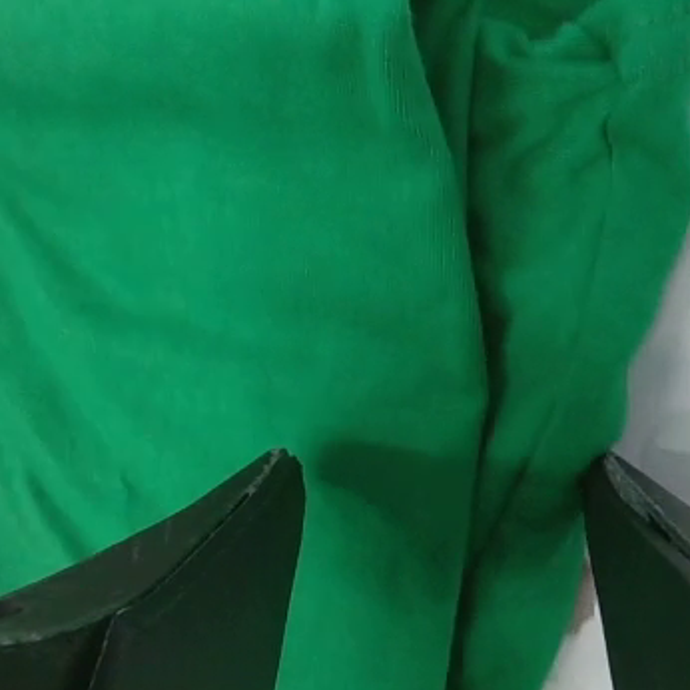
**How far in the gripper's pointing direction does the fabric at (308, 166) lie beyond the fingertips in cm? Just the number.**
2.5

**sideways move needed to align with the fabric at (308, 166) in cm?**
2.1 left

